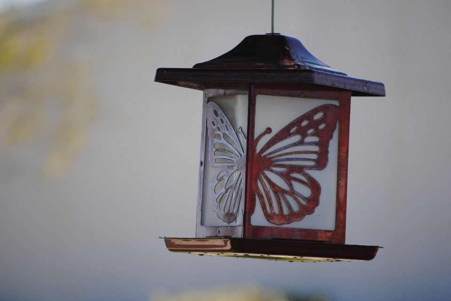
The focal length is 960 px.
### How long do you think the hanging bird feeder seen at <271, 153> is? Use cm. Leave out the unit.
23.7

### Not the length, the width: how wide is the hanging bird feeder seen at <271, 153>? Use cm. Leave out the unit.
15.5

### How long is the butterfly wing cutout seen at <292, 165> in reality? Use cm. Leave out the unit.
13.4

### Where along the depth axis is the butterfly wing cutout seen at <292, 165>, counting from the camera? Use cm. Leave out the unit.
101.6

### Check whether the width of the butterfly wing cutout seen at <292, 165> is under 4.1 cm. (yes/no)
no

